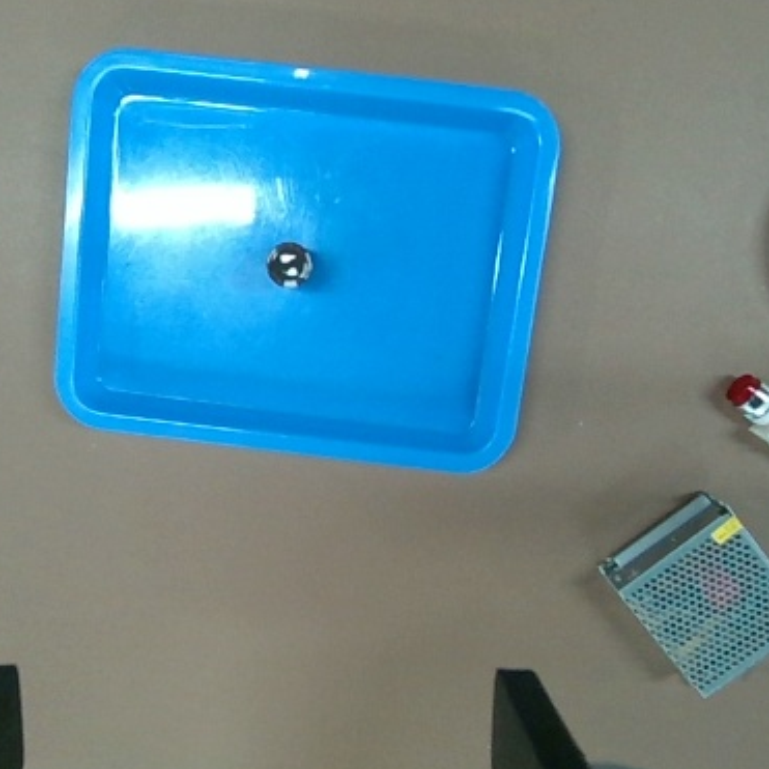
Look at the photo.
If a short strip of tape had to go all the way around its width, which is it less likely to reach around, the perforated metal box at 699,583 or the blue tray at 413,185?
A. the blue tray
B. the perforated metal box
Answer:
A
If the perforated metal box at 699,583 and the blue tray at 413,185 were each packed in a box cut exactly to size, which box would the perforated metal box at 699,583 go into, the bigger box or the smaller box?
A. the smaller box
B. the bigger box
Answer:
A
